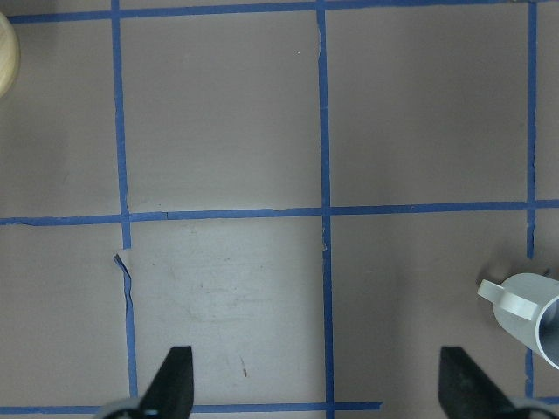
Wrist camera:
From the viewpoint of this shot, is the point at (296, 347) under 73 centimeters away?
yes
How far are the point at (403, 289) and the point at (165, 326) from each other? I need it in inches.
Looks like 11 inches.
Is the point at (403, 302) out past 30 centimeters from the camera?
yes
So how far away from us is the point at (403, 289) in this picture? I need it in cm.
It's roughly 48 centimeters from the lens.
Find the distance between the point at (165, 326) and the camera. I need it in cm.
About 49 centimeters.
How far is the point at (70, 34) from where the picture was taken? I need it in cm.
The camera is 47 centimeters from the point at (70, 34).
